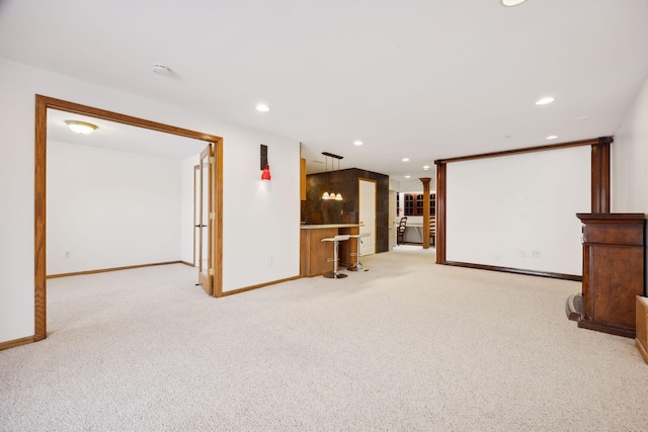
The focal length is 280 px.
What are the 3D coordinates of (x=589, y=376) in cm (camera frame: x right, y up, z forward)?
(181, -110, 189)

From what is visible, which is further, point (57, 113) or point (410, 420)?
point (57, 113)

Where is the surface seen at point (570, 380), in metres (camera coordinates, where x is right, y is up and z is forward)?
(1.64, -1.10, 1.84)

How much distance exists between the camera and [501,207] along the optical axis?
18.2 feet

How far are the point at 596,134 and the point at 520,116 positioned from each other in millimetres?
1859

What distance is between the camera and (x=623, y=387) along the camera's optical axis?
1766 mm

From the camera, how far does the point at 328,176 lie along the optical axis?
320 inches

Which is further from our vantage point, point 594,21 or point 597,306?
point 597,306

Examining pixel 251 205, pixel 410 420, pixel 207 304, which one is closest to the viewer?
pixel 410 420

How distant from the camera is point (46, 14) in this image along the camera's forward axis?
1.79 m

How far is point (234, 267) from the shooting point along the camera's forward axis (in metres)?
3.88

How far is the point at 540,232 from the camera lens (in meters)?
5.11

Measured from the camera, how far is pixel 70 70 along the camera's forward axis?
247 cm

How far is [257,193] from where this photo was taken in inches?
165

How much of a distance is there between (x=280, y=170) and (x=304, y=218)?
409 cm

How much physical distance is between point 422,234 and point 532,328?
321 inches

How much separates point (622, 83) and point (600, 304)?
216 centimetres

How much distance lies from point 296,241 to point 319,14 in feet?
11.5

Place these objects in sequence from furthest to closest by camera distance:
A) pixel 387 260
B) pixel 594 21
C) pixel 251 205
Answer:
pixel 387 260 > pixel 251 205 > pixel 594 21

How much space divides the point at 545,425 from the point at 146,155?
7031 mm

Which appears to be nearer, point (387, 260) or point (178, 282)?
point (178, 282)

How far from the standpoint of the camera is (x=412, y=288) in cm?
416

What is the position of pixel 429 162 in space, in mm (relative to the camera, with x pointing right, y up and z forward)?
(2562, 1299, 6695)
